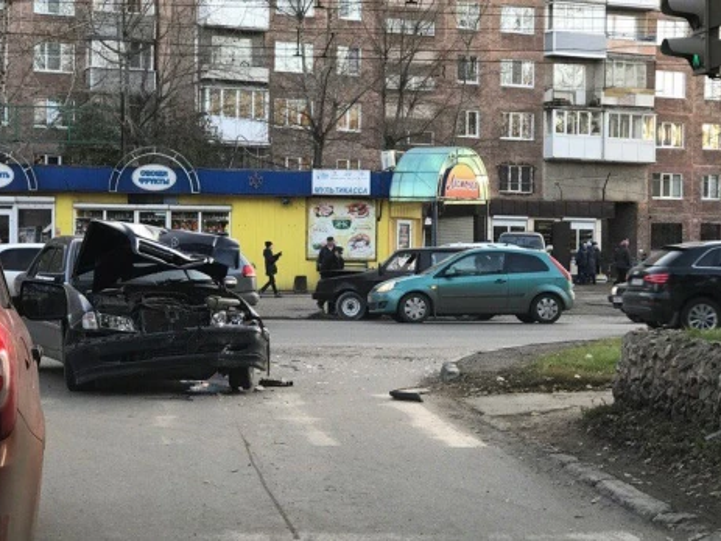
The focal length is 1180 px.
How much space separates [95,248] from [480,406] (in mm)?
4249

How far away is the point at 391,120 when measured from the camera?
55.8 metres

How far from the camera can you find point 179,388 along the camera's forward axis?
1283 cm

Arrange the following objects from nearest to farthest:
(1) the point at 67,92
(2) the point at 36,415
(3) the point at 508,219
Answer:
1. (2) the point at 36,415
2. (1) the point at 67,92
3. (3) the point at 508,219

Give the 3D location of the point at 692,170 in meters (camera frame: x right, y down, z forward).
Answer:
(18.46, -5.55, 66.13)

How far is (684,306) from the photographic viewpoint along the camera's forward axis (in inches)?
771

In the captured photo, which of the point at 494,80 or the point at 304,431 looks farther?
the point at 494,80

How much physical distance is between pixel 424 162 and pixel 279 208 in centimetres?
489

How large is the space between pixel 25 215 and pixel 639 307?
2179 centimetres

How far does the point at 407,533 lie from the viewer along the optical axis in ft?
20.5

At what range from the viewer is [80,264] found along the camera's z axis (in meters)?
12.4

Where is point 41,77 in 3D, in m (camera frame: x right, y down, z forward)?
(-14.80, -8.95, 54.36)

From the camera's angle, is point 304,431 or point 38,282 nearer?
point 38,282

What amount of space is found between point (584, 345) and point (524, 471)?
27.7 feet

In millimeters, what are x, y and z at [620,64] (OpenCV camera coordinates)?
(13726, -10854, 62615)

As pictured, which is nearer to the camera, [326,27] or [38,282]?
[38,282]

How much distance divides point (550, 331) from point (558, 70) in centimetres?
4208

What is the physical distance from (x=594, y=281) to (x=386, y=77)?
1438cm

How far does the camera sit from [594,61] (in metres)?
62.4

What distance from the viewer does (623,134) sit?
61.7 m

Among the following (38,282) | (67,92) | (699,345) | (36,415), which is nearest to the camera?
(36,415)

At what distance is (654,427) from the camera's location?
337 inches

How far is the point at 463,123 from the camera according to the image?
199 feet
